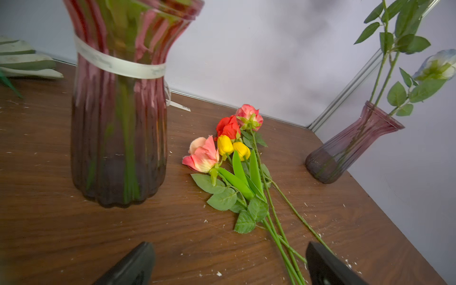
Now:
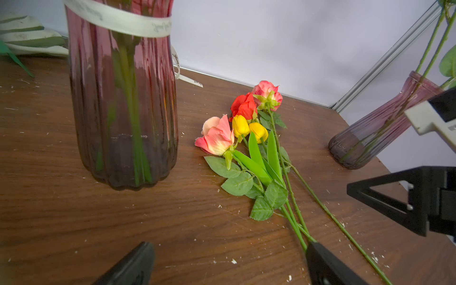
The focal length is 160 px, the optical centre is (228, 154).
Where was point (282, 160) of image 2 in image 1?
[264, 176]
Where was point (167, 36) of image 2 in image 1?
[162, 76]
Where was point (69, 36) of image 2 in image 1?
[76, 73]
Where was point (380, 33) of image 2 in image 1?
[342, 67]
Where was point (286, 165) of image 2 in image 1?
[267, 181]
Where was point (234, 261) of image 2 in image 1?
[219, 274]
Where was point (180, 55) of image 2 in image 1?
[169, 78]
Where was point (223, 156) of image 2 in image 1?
[209, 173]
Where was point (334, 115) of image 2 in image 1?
[310, 134]
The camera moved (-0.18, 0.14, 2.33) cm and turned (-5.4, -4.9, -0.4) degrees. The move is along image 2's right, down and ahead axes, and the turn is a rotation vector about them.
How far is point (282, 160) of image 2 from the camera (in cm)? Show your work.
In image 1: (264, 176)
Lens distortion: small
Corrected for the turn = (264, 176) rotated by (5.4, 4.9, 0.4) degrees = (278, 161)
Shift in x = 278 - 282 = -4 px, too small to triangulate
Depth by eye ≈ 33.3 cm
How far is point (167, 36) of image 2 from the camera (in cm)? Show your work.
In image 1: (162, 76)
Lens distortion: small, but non-square pixels can throw off triangulation
Depth by eye ≈ 11.2 cm
